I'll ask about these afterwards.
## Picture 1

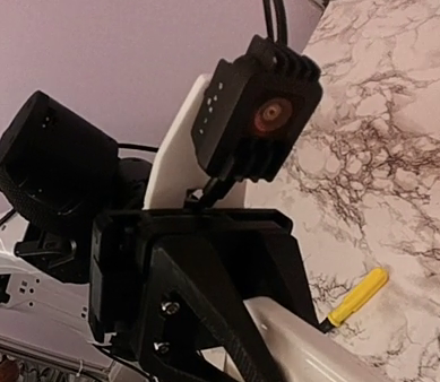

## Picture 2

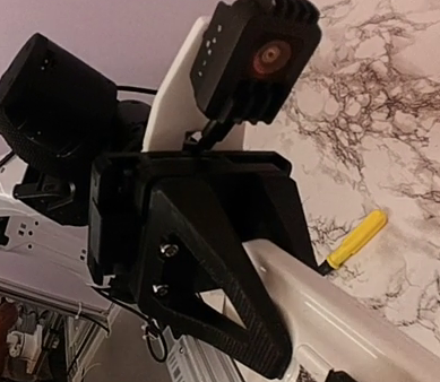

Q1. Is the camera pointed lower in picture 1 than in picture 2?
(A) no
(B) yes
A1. A

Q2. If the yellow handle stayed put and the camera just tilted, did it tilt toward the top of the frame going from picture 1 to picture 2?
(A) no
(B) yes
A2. A

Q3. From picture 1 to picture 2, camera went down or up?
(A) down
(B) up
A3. A

